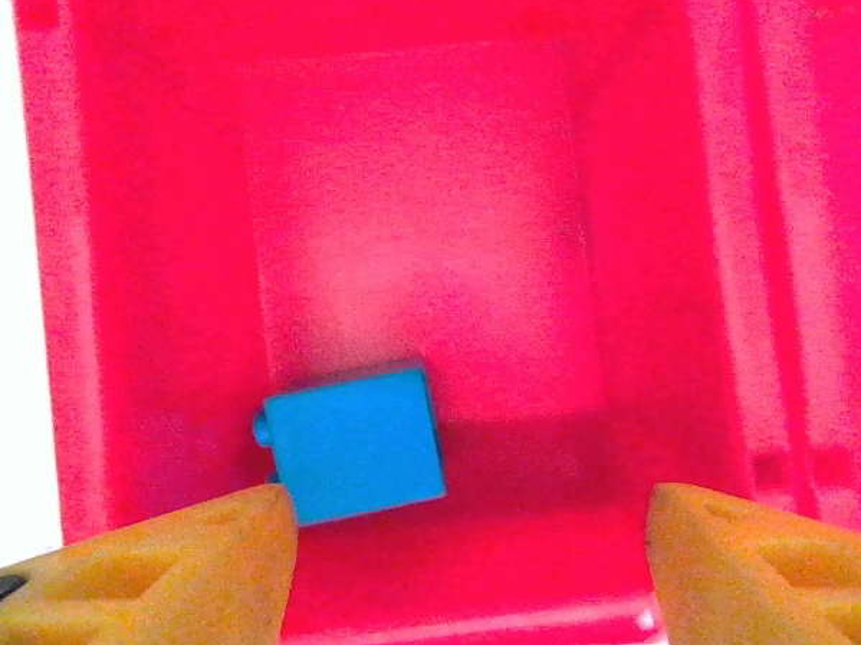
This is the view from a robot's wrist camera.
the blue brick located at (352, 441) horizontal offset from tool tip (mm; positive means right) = -27
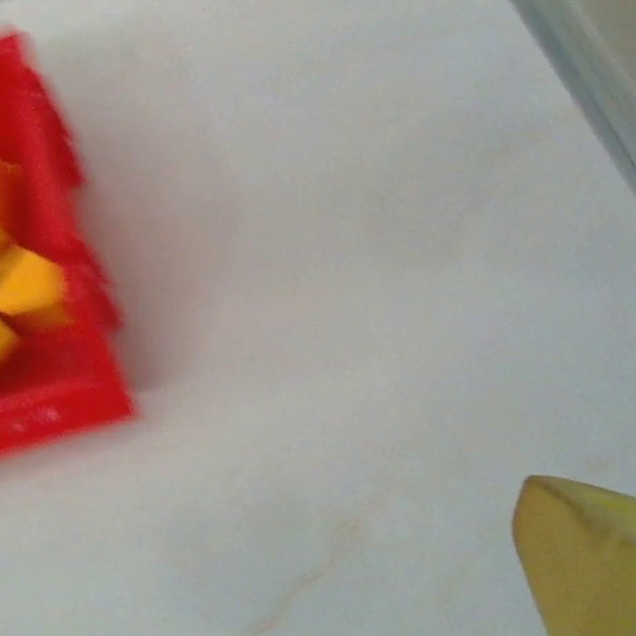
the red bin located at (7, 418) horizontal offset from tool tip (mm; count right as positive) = -96
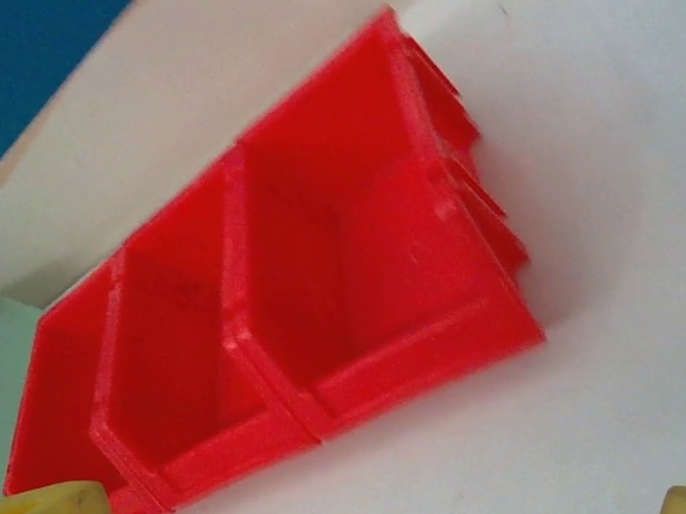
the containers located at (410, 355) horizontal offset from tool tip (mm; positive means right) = 11
